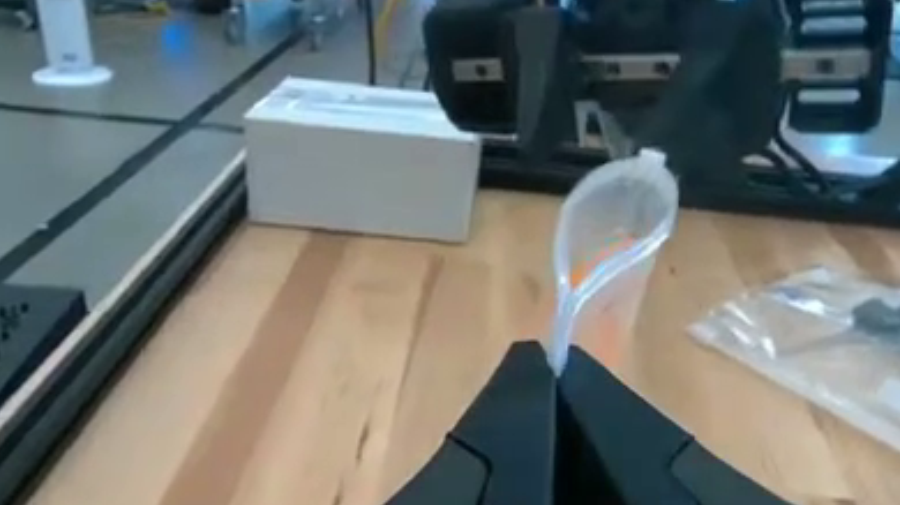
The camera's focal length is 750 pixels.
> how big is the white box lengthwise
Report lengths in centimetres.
15.6
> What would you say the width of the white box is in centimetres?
11.0
